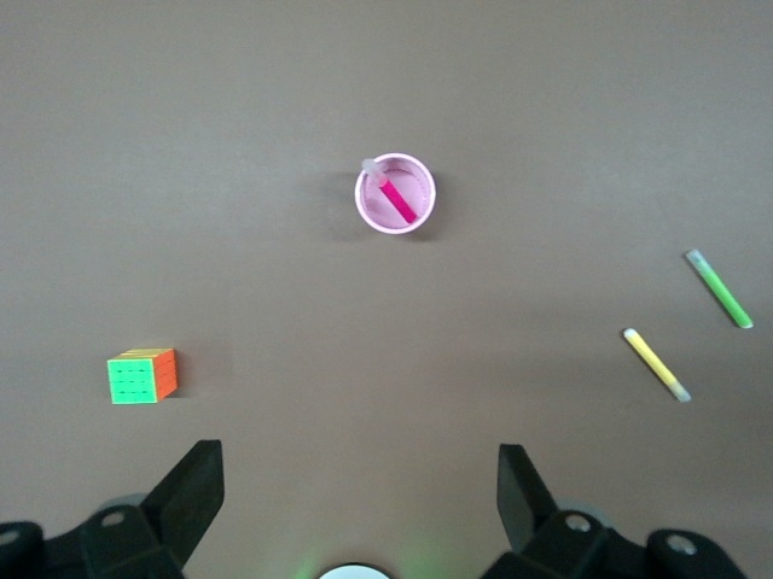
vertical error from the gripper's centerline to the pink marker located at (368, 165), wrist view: Up: 17.3 cm.
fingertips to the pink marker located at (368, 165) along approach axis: 37.1 cm.
